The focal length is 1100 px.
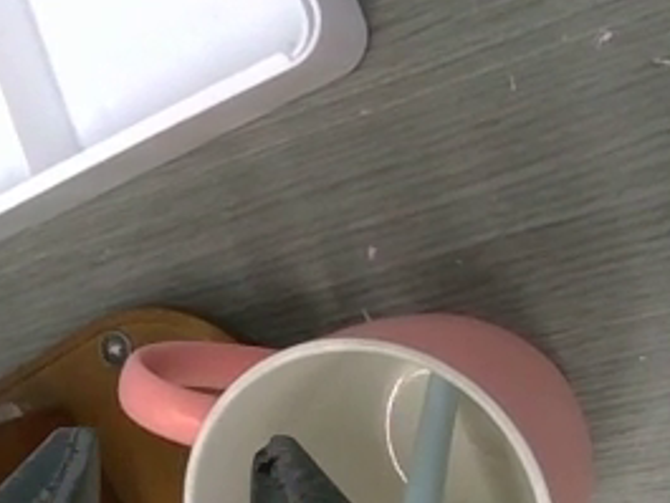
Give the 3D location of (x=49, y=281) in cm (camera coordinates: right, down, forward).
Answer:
(-10.0, 1.1, 37.3)

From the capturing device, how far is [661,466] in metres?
0.31

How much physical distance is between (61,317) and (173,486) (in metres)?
0.08

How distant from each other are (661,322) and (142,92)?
17.0 centimetres

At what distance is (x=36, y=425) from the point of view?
1.048 feet

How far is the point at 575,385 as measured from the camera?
31.4 cm

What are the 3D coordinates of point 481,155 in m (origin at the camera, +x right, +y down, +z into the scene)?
(0.040, -0.026, 0.319)

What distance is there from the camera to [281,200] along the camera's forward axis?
341 mm

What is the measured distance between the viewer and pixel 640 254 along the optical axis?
306 millimetres

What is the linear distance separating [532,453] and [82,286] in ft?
0.65

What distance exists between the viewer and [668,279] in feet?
1.00

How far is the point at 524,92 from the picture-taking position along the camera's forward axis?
0.31m

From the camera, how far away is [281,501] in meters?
0.11

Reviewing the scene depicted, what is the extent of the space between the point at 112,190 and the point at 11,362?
7.6cm

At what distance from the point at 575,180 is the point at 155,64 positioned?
5.28 inches

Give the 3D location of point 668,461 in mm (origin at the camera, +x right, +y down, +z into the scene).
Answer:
(89, 57, 306)

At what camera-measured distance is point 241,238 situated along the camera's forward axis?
0.35 metres

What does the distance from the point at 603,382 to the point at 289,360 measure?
0.12 m
